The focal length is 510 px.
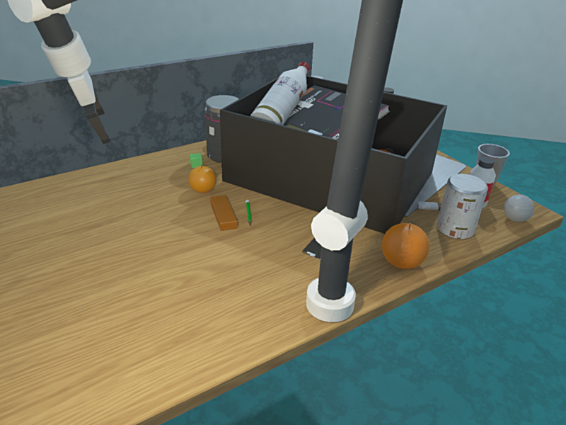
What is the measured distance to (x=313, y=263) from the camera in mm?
923

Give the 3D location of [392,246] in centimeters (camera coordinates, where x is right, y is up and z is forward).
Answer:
(19.0, -6.0, 88.5)

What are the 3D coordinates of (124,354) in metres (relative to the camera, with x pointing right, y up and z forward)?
(-0.229, -0.205, 0.736)

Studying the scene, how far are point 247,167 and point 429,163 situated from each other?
0.406m

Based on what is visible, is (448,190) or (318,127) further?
(318,127)

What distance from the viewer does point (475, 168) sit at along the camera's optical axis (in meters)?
1.076

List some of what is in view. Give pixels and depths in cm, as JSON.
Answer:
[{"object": "block", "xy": [195, 160], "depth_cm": 119.3}, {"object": "bottle", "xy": [283, 95], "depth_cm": 109.4}, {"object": "can", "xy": [461, 206], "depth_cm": 95.8}, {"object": "plug", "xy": [429, 205], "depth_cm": 107.7}]

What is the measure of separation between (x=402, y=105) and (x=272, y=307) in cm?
60.2

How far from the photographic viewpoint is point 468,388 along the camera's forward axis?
1.755 metres

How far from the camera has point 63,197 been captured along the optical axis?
1.076 m

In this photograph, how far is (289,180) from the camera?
3.468ft

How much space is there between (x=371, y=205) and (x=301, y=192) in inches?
5.99

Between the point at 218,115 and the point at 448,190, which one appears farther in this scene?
the point at 218,115

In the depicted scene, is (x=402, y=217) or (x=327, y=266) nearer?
(x=327, y=266)

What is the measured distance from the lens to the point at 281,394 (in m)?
1.706

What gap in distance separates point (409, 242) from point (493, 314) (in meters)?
1.392

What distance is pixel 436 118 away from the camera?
106.2 centimetres

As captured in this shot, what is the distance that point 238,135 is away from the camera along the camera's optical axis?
3.495ft
